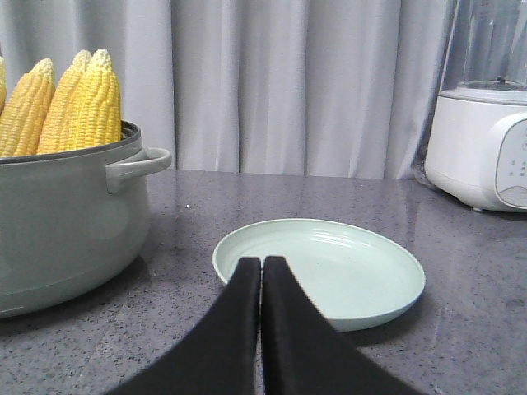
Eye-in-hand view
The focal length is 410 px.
From the jaws, how far left or right is the cream plate?
right 98 mm
Exercise: find the lateral displacement from the fingertips to the pot.
left 144 mm
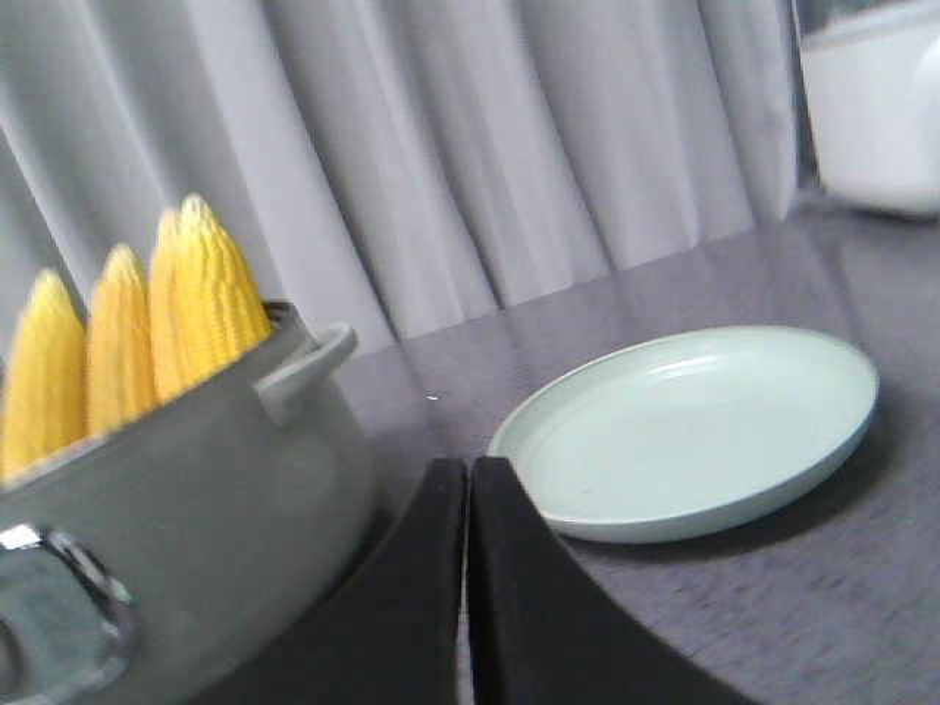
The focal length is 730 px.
From the jaws, how far left or right is the pot at (165, 544)?
left 130 mm
Exercise: find the lateral displacement from the fingertips to the cream plate.
right 118 mm
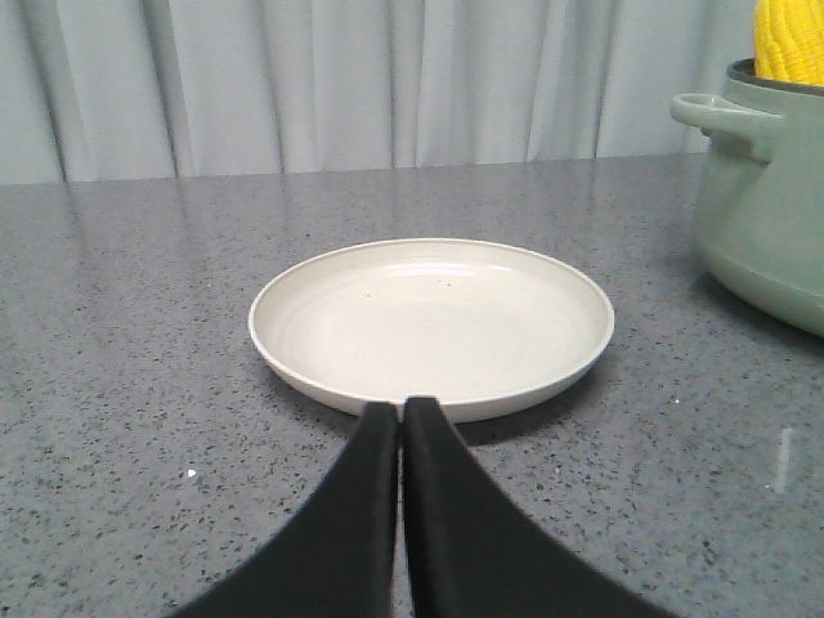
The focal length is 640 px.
From the jaws, how far left or right is the cream plate?
right 55 mm
Exercise: find the lateral displacement from the fingertips to the pot at (760, 209).
right 198 mm
